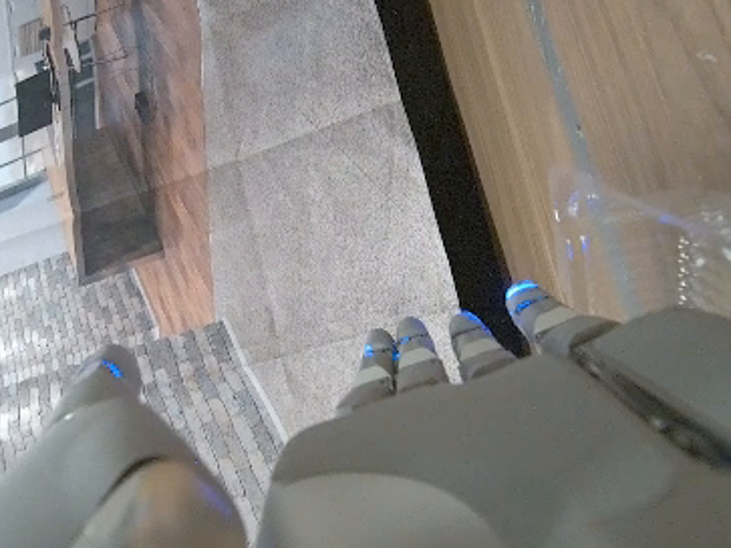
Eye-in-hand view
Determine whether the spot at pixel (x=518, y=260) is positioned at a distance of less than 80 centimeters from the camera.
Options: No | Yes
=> Yes
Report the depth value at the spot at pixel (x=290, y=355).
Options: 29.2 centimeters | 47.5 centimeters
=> 47.5 centimeters
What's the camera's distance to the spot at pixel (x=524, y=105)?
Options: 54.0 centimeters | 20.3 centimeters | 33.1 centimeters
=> 33.1 centimeters
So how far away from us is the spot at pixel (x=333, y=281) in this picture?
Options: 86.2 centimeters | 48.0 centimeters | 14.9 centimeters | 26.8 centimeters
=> 48.0 centimeters
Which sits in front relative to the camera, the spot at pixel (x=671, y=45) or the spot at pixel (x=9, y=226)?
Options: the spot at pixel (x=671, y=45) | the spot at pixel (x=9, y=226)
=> the spot at pixel (x=671, y=45)
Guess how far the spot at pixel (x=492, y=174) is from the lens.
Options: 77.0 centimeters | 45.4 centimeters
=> 45.4 centimeters
